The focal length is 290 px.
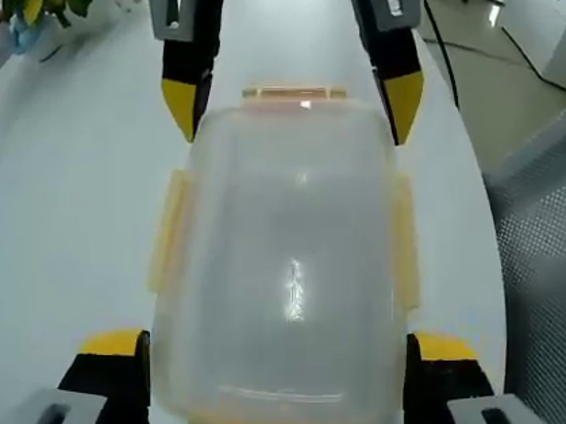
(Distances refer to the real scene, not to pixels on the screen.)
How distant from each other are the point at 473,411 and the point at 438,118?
24.8cm

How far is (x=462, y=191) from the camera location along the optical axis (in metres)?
0.197

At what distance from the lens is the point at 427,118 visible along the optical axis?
229 millimetres

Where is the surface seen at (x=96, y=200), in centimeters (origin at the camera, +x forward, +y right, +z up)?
(22.4, -17.2, 0.9)

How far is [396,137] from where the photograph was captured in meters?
0.141

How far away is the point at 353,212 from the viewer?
0.169 metres

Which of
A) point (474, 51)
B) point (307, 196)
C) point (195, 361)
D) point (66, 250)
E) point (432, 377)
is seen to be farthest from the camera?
point (474, 51)

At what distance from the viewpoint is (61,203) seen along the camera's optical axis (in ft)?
0.747

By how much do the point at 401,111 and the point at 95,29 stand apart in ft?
1.963

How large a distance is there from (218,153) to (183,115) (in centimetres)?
4.7

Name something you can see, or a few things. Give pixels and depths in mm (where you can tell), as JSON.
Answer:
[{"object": "clear plastic food container", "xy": [283, 274]}, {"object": "white table", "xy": [42, 234], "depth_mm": 215}]

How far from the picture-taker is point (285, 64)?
27.4 cm

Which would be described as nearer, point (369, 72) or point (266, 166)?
point (266, 166)

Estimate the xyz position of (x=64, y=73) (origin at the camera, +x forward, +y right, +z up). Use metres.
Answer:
(0.351, -0.390, 0.243)

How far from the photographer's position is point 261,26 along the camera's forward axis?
1.037 ft

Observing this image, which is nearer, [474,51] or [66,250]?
[66,250]

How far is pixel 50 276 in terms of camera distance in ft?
0.642

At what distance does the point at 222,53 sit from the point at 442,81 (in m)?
0.253
